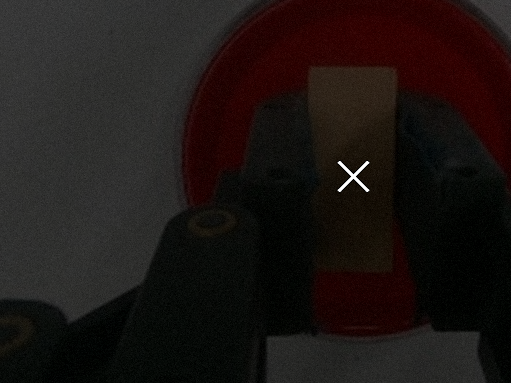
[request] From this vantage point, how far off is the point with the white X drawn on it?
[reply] 10.2 centimetres
